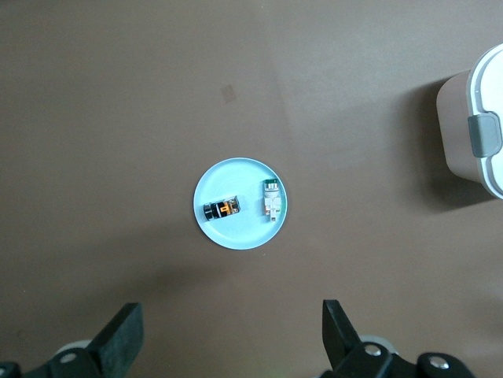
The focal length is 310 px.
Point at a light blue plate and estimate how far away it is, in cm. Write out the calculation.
Pixel: (236, 176)
Endpoints: (207, 170), (273, 236)
Size in the image = sqrt((273 - 207)**2 + (236 - 170)**2) = 93 px
Physical size ~ 18.6 cm
Depth = focal length * physical size / size in the image = 310 * 18.6 / 93 = 62.0 cm
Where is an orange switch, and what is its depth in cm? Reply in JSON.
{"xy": [222, 209], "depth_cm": 59.7}
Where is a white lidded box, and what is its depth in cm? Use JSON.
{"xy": [479, 127], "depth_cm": 44.3}
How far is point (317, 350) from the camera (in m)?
0.667
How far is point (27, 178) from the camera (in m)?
0.613
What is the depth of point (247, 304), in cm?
65.1
